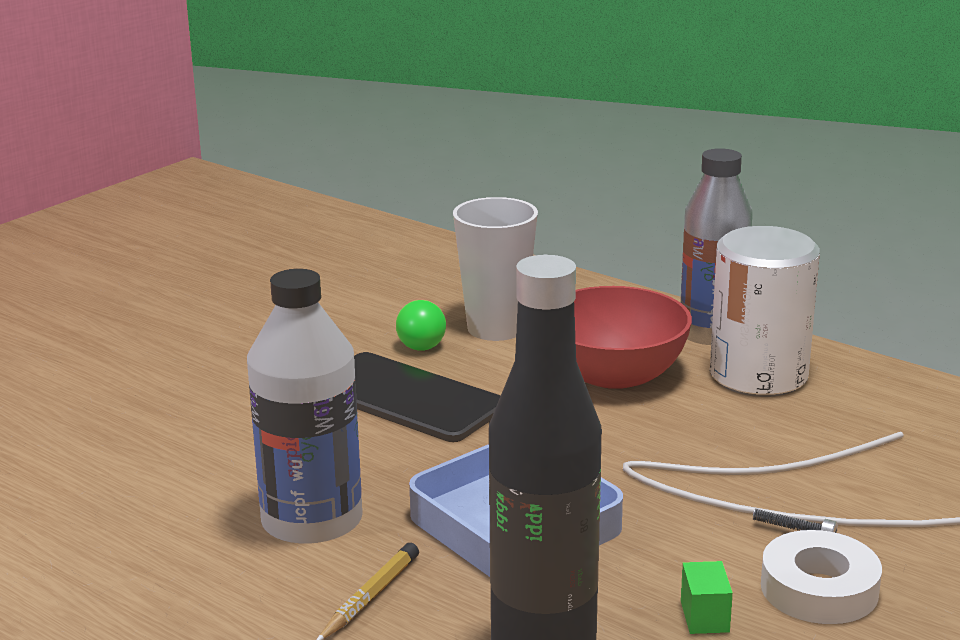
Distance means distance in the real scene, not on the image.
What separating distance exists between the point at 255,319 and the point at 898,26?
342.2 centimetres

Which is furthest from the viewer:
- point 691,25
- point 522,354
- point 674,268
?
point 691,25

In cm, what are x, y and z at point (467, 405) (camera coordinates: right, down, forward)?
(-0.9, 6.2, 109.5)

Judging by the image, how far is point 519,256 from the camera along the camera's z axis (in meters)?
1.177

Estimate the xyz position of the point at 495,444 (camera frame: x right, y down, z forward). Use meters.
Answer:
(0.008, 0.065, 0.788)

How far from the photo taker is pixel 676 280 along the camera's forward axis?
3.413 metres

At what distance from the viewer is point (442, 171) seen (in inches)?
161.19

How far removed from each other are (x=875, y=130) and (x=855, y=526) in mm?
3590

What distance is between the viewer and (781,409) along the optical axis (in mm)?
1100

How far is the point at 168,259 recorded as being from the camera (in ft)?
4.495

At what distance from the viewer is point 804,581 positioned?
87.4 centimetres

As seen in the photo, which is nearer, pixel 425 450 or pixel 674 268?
pixel 425 450

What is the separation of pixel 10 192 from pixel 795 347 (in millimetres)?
781

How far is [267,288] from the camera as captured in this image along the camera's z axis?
130.9 cm

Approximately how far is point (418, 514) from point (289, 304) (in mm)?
165

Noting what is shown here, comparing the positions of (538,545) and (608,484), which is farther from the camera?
(608,484)

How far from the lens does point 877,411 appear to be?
109.6 cm
